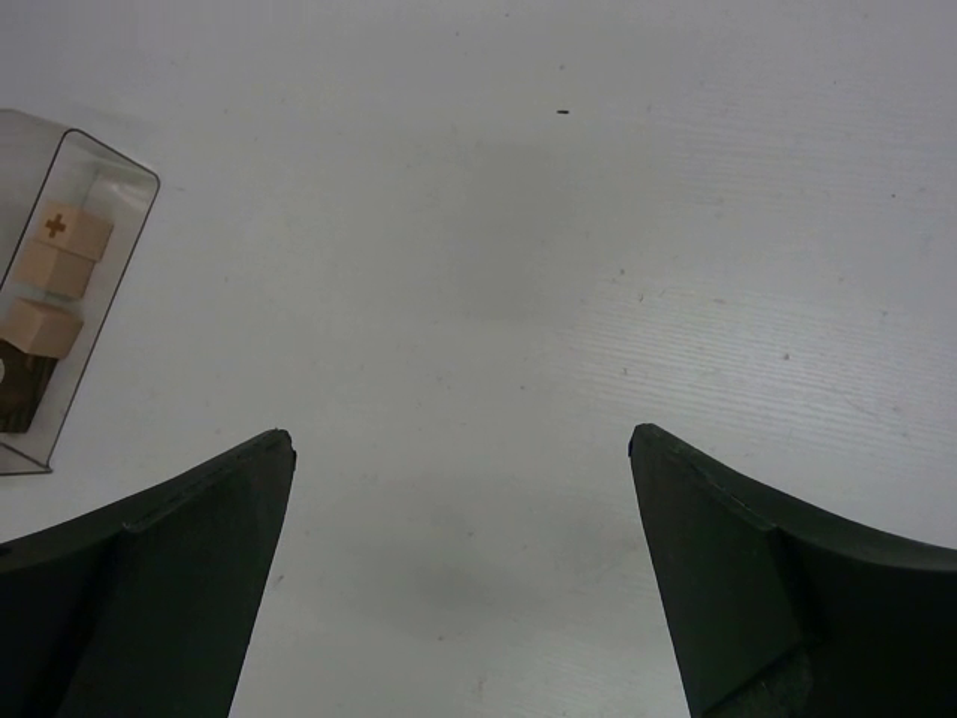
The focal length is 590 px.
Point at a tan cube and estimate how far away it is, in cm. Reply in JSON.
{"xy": [41, 329], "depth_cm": 39.6}
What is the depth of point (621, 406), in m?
0.339
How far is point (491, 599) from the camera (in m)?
0.341
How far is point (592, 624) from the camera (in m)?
0.328
